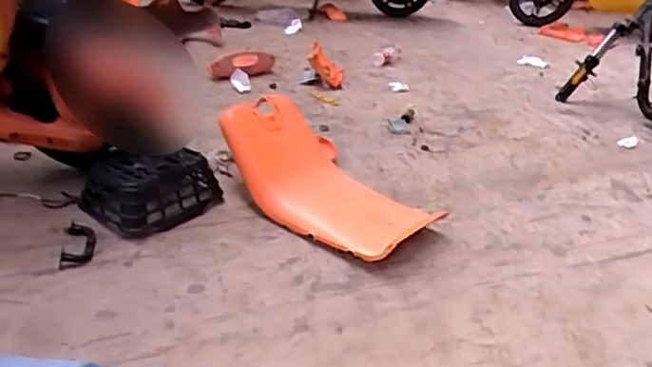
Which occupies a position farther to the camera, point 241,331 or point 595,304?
point 595,304

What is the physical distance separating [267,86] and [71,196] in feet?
3.685

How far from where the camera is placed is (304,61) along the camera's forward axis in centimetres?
261.6

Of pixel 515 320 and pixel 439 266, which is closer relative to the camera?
pixel 515 320

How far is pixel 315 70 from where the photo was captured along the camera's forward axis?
2.611m

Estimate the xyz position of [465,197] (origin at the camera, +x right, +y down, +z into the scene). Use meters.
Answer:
(0.457, 0.045, 2.007)

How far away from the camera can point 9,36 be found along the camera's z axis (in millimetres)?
1377

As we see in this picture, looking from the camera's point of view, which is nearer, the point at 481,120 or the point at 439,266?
the point at 439,266

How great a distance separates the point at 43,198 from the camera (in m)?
1.677

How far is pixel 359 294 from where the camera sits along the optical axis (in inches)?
57.82

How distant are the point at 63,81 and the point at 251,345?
2.950ft

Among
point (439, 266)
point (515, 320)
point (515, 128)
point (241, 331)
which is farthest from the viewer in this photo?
point (515, 128)

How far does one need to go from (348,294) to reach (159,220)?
0.536 m

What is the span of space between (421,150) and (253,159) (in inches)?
33.55

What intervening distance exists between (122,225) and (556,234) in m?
1.234

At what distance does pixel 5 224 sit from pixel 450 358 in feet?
3.814

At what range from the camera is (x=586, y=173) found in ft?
7.509

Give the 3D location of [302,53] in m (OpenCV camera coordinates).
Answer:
(-0.101, -0.560, 2.638)

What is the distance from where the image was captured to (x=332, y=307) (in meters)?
1.426

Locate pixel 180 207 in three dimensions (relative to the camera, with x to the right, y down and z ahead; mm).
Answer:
(-392, 65, 1642)

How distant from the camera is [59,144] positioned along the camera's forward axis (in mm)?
1581

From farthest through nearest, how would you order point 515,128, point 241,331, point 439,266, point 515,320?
point 515,128
point 439,266
point 515,320
point 241,331

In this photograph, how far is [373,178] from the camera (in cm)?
202.2
